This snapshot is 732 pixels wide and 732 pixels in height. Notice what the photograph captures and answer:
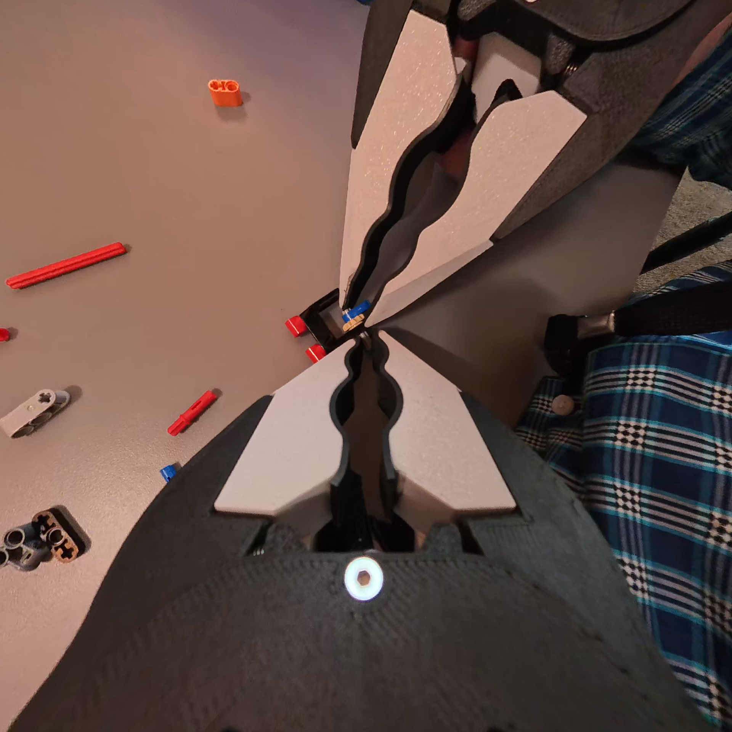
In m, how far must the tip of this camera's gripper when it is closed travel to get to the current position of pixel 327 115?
0.13

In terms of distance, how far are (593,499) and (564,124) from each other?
4.56 inches

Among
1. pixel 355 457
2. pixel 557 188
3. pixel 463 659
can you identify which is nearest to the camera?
pixel 463 659

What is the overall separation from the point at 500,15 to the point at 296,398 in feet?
0.43

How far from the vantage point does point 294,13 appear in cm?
18.6

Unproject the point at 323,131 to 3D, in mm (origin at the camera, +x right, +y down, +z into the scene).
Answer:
(-24, -134, 175)

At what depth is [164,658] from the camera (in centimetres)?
4.1

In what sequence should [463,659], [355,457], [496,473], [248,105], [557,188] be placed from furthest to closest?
[248,105] → [355,457] → [557,188] → [496,473] → [463,659]

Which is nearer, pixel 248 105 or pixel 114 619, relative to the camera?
pixel 114 619

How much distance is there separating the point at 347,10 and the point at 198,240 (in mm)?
178

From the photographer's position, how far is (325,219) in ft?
0.55

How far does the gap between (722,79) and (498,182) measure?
0.485ft

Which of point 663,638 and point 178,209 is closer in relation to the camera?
point 663,638

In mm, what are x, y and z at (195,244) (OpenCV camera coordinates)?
(-86, -61, 154)

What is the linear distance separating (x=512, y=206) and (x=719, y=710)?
5.62 inches

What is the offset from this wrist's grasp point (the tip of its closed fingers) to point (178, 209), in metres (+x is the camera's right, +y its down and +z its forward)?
(-0.095, -0.064, 0.004)

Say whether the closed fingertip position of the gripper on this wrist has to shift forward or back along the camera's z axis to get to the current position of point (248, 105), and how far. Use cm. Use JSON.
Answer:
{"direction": "forward", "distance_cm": 1.9}

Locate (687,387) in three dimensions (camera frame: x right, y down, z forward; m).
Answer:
(0.101, 0.007, 0.097)

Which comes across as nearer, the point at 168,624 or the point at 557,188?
the point at 168,624

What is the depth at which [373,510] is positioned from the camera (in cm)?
14.4

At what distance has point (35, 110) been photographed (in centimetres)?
15.3

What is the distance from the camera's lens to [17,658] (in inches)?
4.57

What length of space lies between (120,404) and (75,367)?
2.6 centimetres

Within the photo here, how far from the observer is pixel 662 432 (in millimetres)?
93

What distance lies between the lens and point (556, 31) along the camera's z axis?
3.39 inches

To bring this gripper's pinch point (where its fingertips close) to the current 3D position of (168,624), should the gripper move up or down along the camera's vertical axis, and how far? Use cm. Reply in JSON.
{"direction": "down", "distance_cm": 5.3}

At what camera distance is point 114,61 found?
0.16 m
